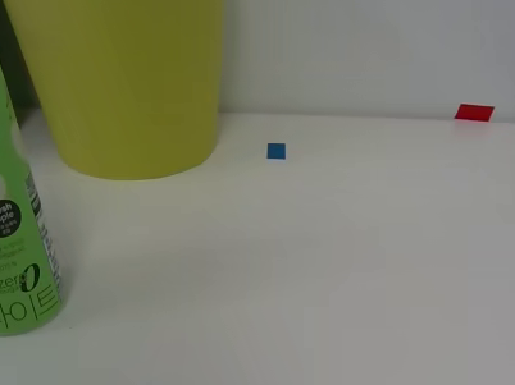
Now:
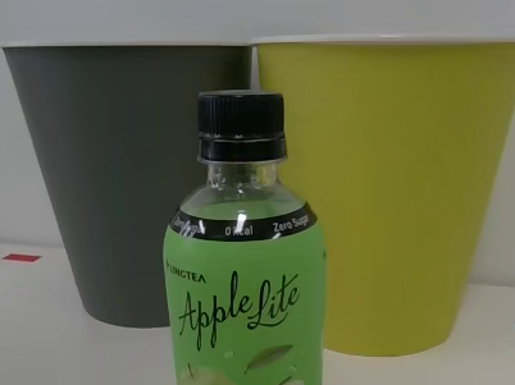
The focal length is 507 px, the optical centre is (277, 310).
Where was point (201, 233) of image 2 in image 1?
out of view
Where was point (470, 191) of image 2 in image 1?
[193, 16]
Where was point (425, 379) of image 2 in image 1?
[179, 193]
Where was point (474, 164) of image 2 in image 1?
out of view
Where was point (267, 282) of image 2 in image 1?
out of view
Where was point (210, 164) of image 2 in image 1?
out of view
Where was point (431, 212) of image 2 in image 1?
[157, 38]
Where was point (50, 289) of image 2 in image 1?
out of view
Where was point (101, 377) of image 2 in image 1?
out of view
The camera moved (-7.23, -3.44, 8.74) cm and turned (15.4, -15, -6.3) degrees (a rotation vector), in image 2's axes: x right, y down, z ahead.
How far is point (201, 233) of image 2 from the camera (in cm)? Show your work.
In image 1: out of view, so can't triangulate
Estimated depth ≈ 16.9 cm
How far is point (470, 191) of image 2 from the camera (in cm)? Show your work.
In image 1: (193, 16)
Lens distortion: too large to triangulate
Estimated depth ≈ 35.3 cm
